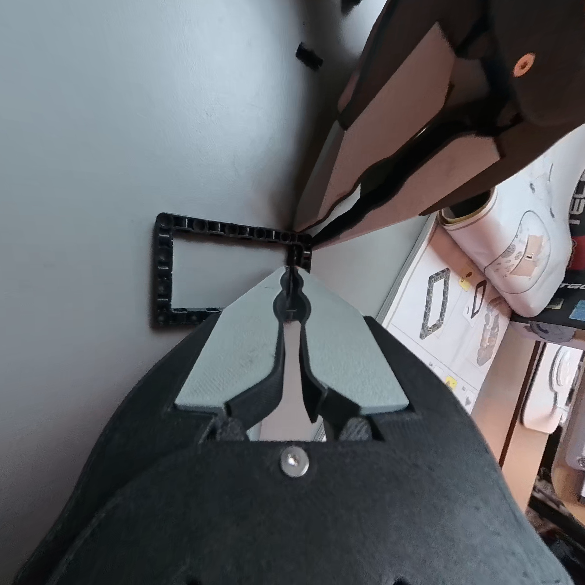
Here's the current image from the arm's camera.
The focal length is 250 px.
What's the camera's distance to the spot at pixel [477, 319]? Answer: I'd say 264 millimetres.
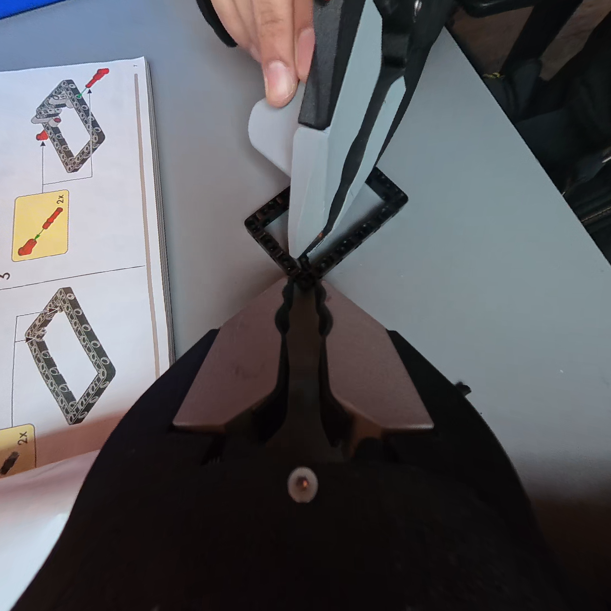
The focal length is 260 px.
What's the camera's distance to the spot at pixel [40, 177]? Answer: I'd say 157 millimetres.
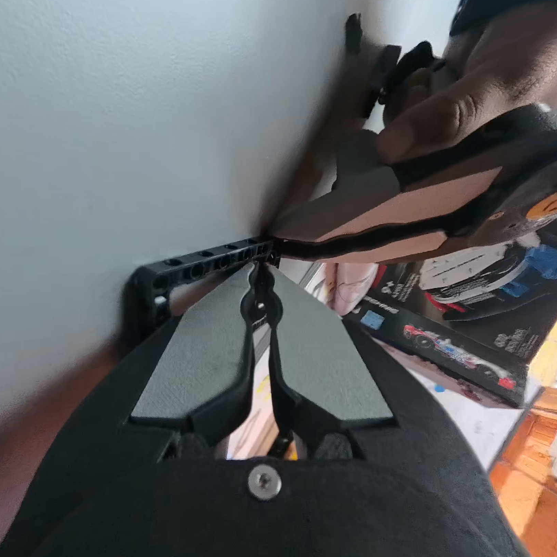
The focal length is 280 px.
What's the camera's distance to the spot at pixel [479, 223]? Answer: I'd say 155 millimetres.
